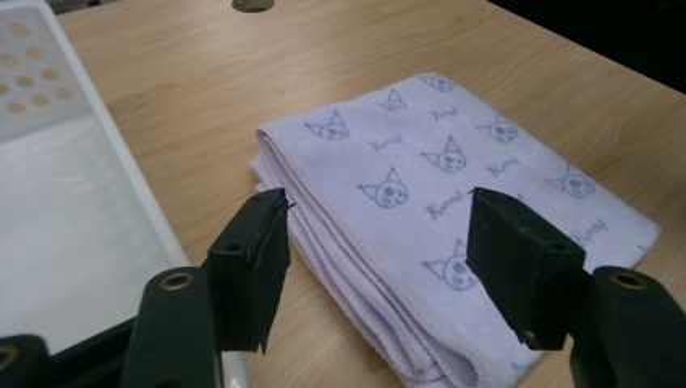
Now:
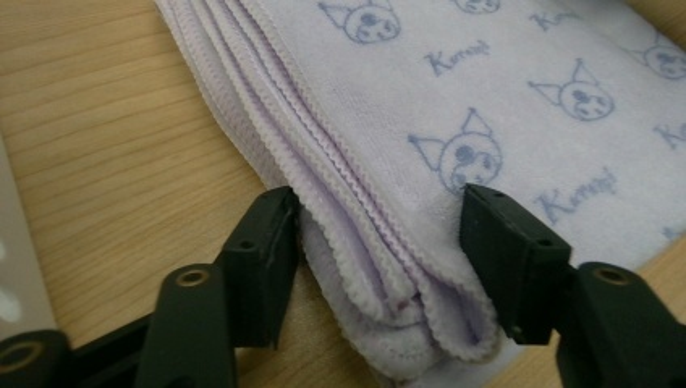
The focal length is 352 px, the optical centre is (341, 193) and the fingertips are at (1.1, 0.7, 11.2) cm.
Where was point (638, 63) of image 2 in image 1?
[558, 189]
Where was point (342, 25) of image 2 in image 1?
[373, 197]
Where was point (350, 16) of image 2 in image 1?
[377, 191]
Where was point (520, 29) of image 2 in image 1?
[480, 179]
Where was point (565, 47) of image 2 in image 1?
[510, 187]
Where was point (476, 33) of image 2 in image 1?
[454, 186]
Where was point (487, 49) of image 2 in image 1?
[462, 197]
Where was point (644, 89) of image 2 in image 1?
[562, 209]
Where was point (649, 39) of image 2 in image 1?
[564, 170]
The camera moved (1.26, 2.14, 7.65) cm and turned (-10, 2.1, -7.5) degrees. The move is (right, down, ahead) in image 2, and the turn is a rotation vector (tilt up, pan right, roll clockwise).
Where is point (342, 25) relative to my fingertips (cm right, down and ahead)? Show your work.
Match in image 1: (373, 197)
Lens distortion: small
Without the rotation = (373, 197) rotated by (10, -2.1, 7.5) degrees = (364, 139)
Disparity in y = 139 - 25 = 114 px
Pixels from centre = 139 - 193 = -54 px
Depth = (focal length * move down - pixels from centre * move ahead) / disparity = (352 * 2.14 - (-54) * 7.65) / 114 = (753.28 - (-413.1)) / 114 = 1166.38 / 114 = 10.2 cm
Right of the camera = (x - centre x) * depth / focal length = (342 - 341) * 10.2 / 352 = 0.0 cm
Down from the camera = (y - centre y) * depth / focal length = (25 - 193) * 10.2 / 352 = -4.9 cm
Offset = (right, down, depth) - fingertips = (0.0, -4.9, 10.2) - (1.1, 0.7, 11.2) = (-1.1, -5.6, -1.0) cm
If I closed now, would that point be between the fingertips? no
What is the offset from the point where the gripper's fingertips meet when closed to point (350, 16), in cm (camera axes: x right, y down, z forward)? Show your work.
Match in image 1: (377, 191)
Lens distortion: small
Without the rotation = (377, 191) rotated by (10, -2.1, 7.5) degrees = (368, 133)
Disparity in y = 133 - 16 = 117 px
Pixels from centre = 133 - 193 = -60 px
Depth = (focal length * move down - pixels from centre * move ahead) / disparity = (352 * 2.14 - (-60) * 7.65) / 117 = (753.28 - (-459)) / 117 = 1212.28 / 117 = 10.4 cm
Right of the camera = (x - centre x) * depth / focal length = (350 - 341) * 10.4 / 352 = 0.3 cm
Down from the camera = (y - centre y) * depth / focal length = (16 - 193) * 10.4 / 352 = -5.2 cm
Offset = (right, down, depth) - fingertips = (0.3, -5.2, 10.4) - (1.1, 0.7, 11.2) = (-0.8, -5.9, -0.8) cm
If I closed now, would that point be between the fingertips? no
